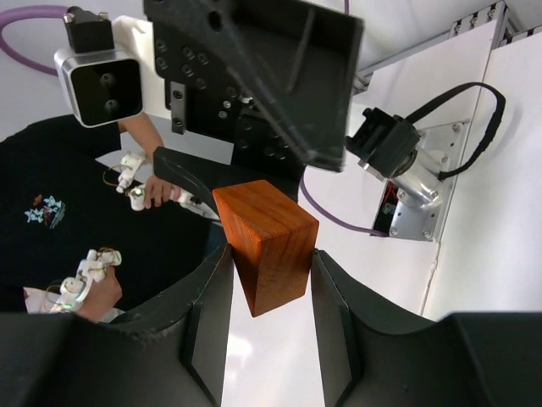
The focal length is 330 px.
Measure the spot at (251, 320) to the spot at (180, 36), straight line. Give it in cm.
69.5 centimetres
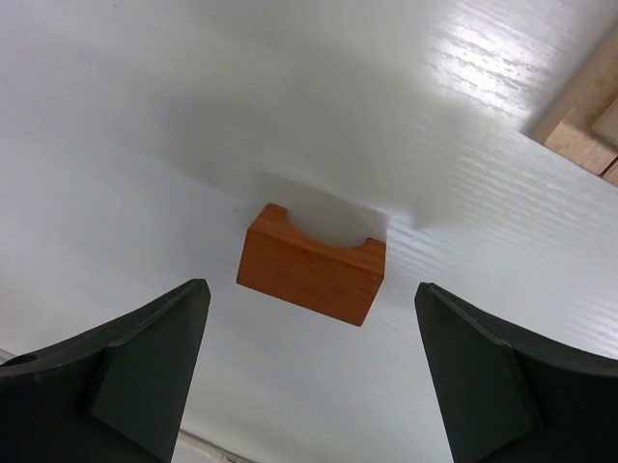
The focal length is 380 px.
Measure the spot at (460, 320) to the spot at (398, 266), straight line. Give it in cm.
8.2 centimetres
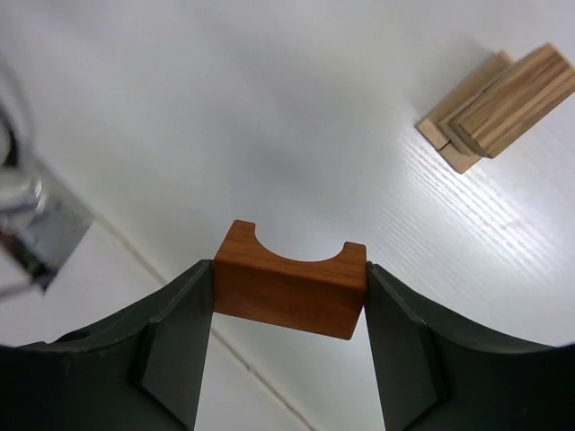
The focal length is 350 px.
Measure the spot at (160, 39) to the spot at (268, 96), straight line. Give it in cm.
11.6 centimetres
